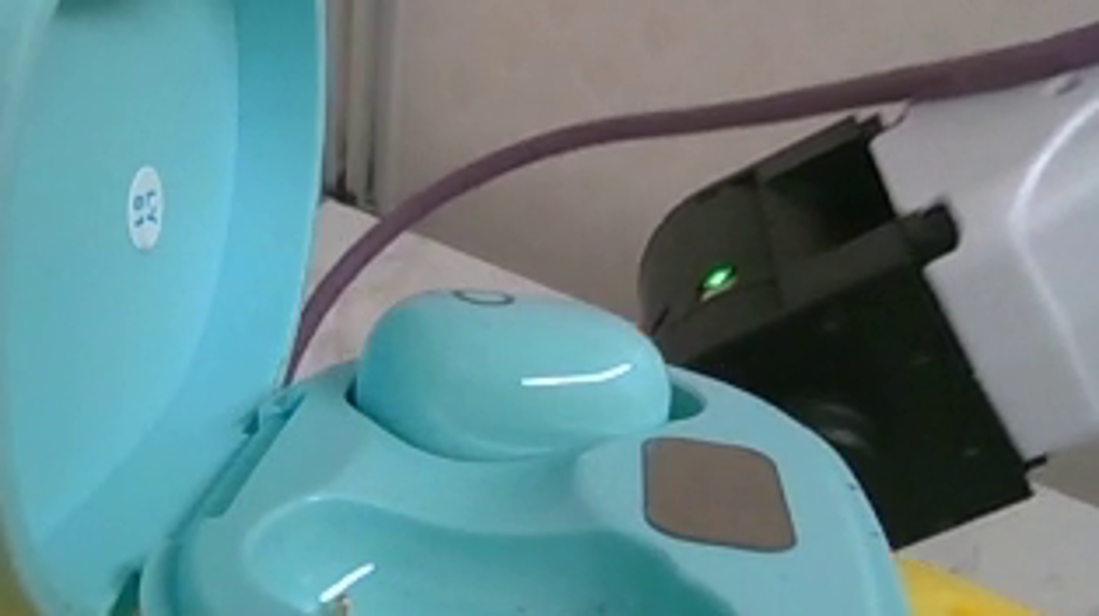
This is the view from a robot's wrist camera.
Check the length of the seated teal earbud seen at (467, 372). (in cm)
2.0 centimeters

Distance, the white sticker seen at (148, 204) to the seated teal earbud seen at (467, 372)?
A: 2.4 centimeters
B: 1.2 centimeters
A

